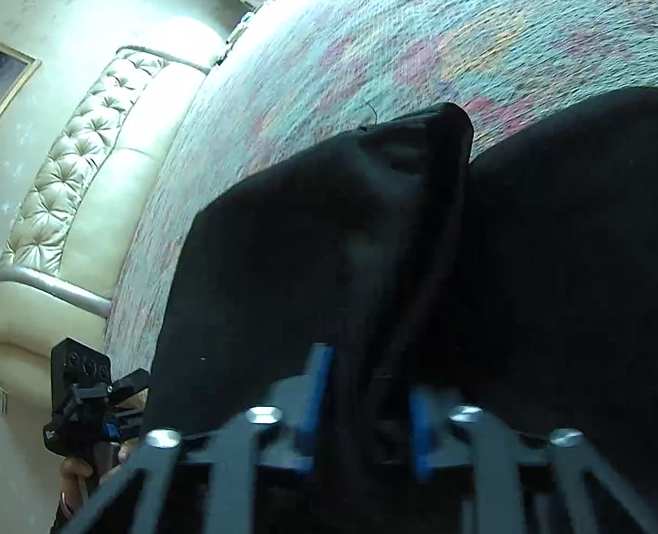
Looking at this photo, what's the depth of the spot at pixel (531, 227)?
0.118 m
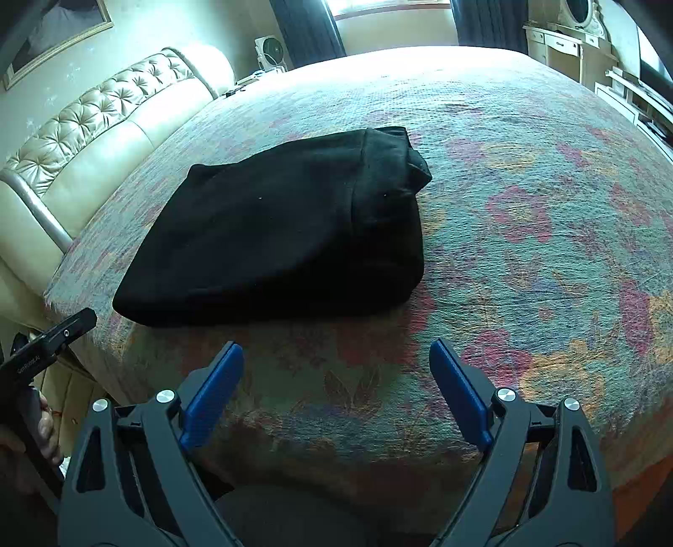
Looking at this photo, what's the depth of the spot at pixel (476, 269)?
0.172 m
